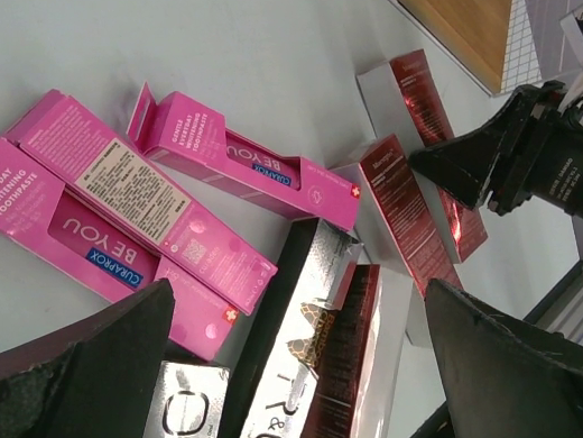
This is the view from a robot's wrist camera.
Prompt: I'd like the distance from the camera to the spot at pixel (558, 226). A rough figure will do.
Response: About 63 centimeters.

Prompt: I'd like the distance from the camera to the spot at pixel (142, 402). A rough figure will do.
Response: About 12 centimeters.

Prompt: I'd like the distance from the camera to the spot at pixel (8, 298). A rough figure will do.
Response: About 23 centimeters.

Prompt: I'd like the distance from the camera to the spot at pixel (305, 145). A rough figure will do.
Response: About 36 centimeters.

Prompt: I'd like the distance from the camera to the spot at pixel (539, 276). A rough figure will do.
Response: About 59 centimeters.

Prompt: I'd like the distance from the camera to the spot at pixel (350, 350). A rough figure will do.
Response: About 31 centimeters.

